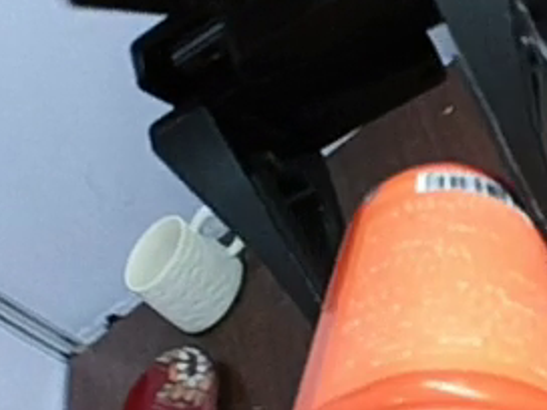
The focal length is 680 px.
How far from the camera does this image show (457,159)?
1.943 feet

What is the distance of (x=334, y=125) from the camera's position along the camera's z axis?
0.208m

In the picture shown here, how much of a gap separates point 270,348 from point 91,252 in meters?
0.347

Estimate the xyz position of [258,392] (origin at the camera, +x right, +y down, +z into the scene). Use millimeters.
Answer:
(-17, 169, 600)

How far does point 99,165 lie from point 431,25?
663 millimetres

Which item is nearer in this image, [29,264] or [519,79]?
[519,79]

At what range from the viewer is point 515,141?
0.140 meters

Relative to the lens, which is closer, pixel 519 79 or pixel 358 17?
pixel 519 79

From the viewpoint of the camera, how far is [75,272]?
885 millimetres

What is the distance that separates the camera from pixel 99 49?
2.304 ft

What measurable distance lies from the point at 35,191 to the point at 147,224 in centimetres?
14.8

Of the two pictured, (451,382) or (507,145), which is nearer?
(451,382)

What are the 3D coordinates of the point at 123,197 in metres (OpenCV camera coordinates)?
(-0.184, -0.008, 0.822)

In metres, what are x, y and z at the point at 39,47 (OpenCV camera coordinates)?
(-0.257, -0.163, 0.693)

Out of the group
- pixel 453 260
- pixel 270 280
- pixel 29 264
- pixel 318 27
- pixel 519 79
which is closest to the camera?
pixel 453 260

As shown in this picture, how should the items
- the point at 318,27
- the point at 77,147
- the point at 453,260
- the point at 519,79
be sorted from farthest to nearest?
the point at 77,147 > the point at 318,27 > the point at 519,79 > the point at 453,260

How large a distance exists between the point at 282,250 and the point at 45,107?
2.105ft

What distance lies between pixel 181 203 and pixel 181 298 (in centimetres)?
18.9

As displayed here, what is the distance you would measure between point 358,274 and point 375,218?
21 millimetres

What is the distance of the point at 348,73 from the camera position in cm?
18.8

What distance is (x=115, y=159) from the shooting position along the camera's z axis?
2.586 ft

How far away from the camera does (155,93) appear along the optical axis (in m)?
0.182

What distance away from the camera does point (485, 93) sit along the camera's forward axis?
0.141 meters
